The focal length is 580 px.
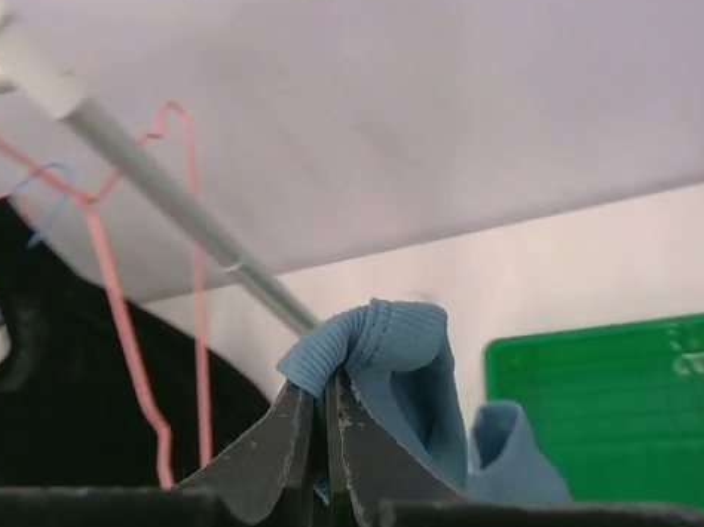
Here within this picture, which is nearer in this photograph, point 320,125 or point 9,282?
point 9,282

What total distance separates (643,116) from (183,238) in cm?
63.9

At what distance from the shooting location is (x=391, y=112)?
67.9 centimetres

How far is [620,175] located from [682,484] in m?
0.372

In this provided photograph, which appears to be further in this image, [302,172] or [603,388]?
[302,172]

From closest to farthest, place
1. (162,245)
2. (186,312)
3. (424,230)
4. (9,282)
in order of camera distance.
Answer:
(9,282), (424,230), (162,245), (186,312)

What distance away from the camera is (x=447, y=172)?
74.8cm

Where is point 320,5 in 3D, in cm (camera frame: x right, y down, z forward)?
(-3.2, -25.3, 58.0)

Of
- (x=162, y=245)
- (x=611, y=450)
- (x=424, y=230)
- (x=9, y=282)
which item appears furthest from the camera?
(x=162, y=245)

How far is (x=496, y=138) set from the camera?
0.700 meters

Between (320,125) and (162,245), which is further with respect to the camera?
(162,245)

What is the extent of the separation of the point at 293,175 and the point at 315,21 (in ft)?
0.724

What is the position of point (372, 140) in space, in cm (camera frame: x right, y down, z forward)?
(2.4, -14.8, 71.2)

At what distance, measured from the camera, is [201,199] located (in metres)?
0.815

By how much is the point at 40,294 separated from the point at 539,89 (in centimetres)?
56.4

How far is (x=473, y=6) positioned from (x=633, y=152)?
0.280 metres

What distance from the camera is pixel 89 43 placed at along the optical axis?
626mm

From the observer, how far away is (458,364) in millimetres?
713

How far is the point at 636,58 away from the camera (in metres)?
0.607

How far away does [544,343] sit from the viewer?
62.6cm

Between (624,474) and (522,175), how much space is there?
369 millimetres

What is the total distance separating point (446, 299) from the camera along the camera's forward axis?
0.775 metres

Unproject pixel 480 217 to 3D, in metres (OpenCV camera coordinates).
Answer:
(0.176, -0.063, 0.811)
